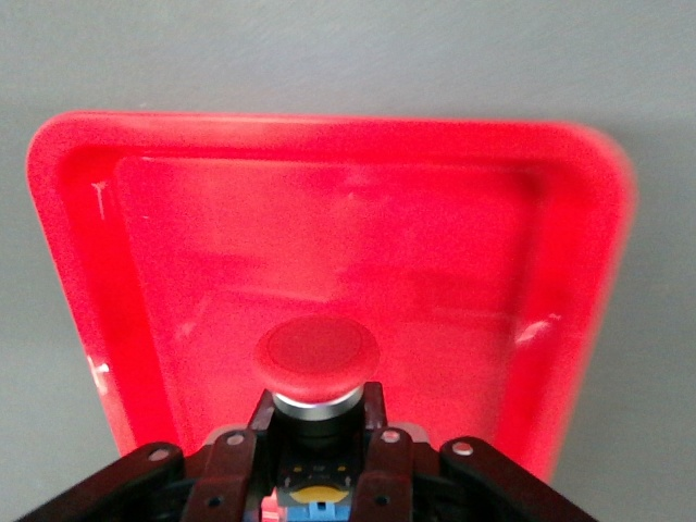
Do you know how wide the red-capped button is (mm)? Reply in plain English.
Answer:
38mm wide.
How far back from the lens is the red tray (mm)? Reply in plain English.
Answer:
It's roughly 207mm from the lens.
Please determine how far apart the red-capped button at (315, 358) and the red tray at (468, 238) are. In mm, please. Reply in plain English.
Answer:
Estimated: 111mm.
